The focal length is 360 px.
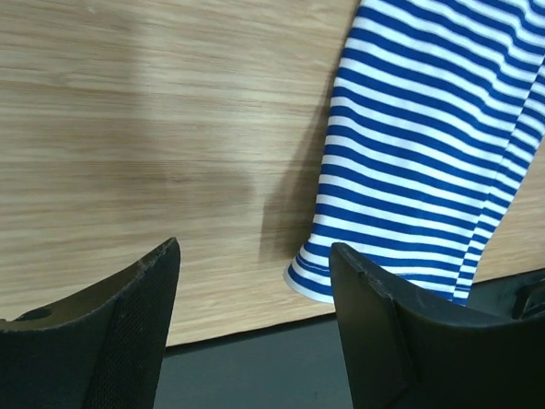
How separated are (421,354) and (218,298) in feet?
0.46

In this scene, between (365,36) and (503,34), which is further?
(503,34)

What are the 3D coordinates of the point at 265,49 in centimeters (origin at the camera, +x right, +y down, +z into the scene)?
(-0.3, -6.9, 16.1)

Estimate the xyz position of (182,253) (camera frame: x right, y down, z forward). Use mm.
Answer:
(-44, 24, 176)

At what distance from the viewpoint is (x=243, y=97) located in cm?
16.4

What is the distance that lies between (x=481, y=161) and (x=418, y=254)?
70mm

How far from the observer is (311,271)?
0.18 metres

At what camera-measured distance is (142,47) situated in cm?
14.0

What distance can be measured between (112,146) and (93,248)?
0.150 ft

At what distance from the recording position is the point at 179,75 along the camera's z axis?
149 mm

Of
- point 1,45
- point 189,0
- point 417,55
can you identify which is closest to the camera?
point 1,45

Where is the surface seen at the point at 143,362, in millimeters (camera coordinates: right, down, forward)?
(-37, 45, 101)

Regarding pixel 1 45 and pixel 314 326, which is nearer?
pixel 1 45

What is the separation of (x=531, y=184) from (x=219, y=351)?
265 millimetres

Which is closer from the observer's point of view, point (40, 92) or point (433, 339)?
point (433, 339)

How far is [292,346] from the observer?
0.22 metres

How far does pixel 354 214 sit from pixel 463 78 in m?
0.10

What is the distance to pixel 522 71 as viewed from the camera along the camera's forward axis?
21.7cm

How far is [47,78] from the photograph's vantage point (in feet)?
0.43

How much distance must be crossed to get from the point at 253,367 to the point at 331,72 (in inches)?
6.76

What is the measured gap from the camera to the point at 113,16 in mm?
133

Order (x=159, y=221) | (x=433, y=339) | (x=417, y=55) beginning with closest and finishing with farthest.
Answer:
(x=433, y=339), (x=159, y=221), (x=417, y=55)

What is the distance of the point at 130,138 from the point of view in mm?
149
